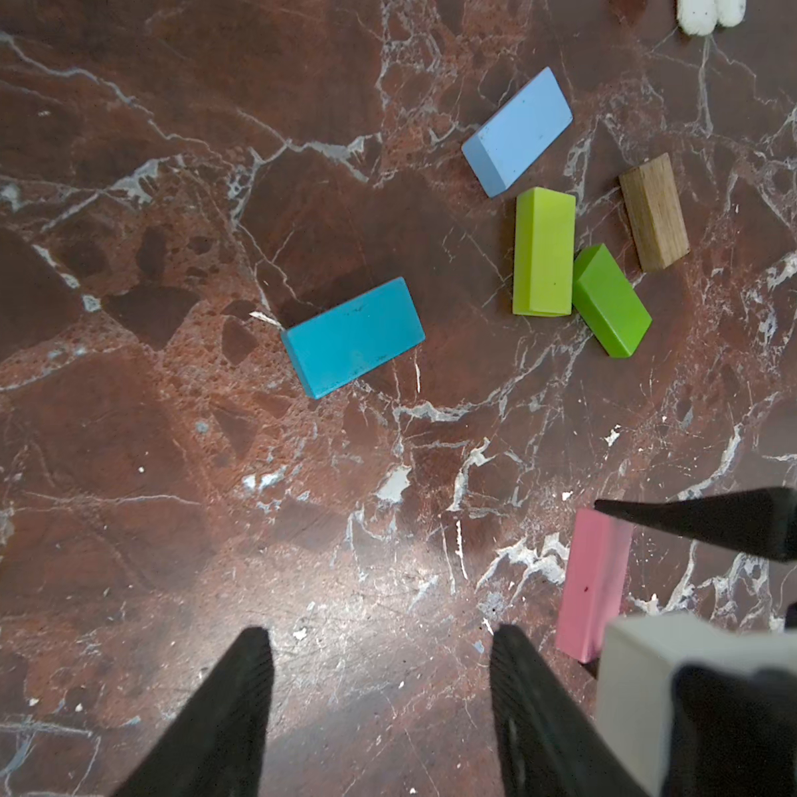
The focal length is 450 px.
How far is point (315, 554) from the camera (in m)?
0.211
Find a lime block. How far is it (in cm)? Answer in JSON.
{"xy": [543, 252], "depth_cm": 23.9}
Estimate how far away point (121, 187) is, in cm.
16.9
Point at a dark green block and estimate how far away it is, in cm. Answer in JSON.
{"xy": [611, 301], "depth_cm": 26.3}
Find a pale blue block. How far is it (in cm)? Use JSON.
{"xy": [515, 131], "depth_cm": 22.6}
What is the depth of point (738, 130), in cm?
32.7
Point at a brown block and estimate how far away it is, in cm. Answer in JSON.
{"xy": [654, 210], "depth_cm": 27.4}
